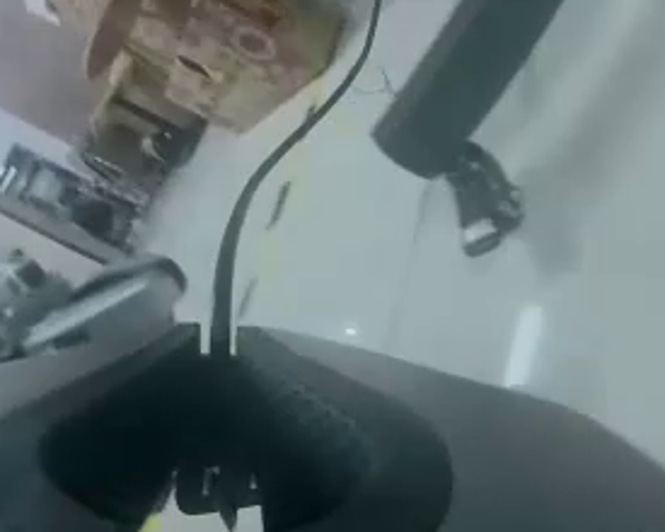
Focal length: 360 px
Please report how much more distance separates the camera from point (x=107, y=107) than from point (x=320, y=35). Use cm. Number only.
120.0

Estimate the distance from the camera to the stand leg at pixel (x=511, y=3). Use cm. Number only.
19.4

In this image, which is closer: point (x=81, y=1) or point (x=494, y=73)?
point (x=494, y=73)

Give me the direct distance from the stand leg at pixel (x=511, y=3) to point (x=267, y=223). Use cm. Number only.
57.2

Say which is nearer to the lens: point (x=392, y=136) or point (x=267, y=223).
point (x=392, y=136)

